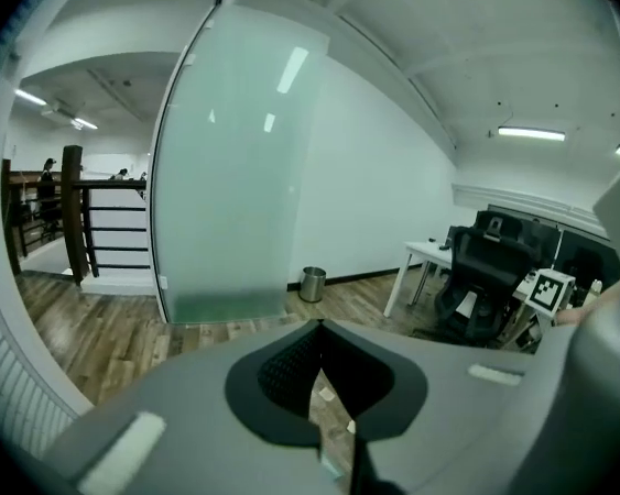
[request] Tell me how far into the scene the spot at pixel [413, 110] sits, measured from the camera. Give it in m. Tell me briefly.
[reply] Estimated at 1.86 m.
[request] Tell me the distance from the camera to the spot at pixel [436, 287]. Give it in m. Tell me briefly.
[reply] Depth: 2.22 m.
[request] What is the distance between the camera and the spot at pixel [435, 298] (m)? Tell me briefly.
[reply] Depth: 1.00 m.
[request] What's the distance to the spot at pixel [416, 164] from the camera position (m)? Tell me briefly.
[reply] Depth: 2.11 m.
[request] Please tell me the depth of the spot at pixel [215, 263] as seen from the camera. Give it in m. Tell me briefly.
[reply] Estimated at 1.00 m.
